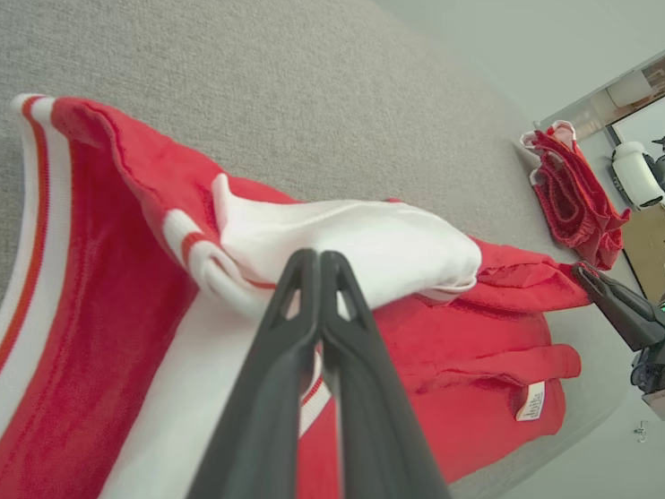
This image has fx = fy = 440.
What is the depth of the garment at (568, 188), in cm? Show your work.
Physical size ≈ 18.1 cm
Edges: (530, 133), (616, 259)
Apparent size = √((616 − 530)² + (259 − 133)²) = 153 px
Depth = focal length × physical size ÷ apparent size = 440 × 18.1 ÷ 153 = 52.1 cm
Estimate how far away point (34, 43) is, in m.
0.176
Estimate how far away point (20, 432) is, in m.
0.128
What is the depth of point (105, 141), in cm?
13.9
